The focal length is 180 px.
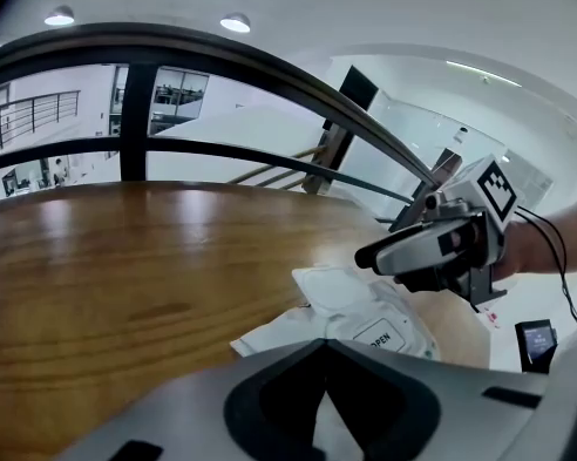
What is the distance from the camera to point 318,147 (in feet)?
7.211

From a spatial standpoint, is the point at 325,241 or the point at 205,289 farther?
the point at 325,241

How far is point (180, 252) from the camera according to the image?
7.72 inches

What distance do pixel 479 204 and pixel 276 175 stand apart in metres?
2.159

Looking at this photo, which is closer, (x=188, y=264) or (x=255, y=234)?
(x=188, y=264)

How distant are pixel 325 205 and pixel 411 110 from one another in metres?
4.145

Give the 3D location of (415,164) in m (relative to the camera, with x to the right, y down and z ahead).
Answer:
(0.651, -0.373, 0.776)

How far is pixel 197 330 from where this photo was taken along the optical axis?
0.132 metres

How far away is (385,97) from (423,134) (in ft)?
3.975

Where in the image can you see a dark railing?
(233, 61)

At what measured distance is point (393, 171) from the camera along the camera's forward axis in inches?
124.16

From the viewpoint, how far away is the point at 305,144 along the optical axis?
2.163m

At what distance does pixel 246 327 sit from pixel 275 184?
85.82 inches

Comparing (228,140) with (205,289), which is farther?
(228,140)

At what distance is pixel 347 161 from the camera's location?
12.909 feet

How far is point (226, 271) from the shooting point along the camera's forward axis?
19.5 centimetres

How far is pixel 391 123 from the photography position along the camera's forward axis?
321.3 centimetres

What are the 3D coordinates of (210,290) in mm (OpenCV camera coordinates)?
(-80, 58, 168)
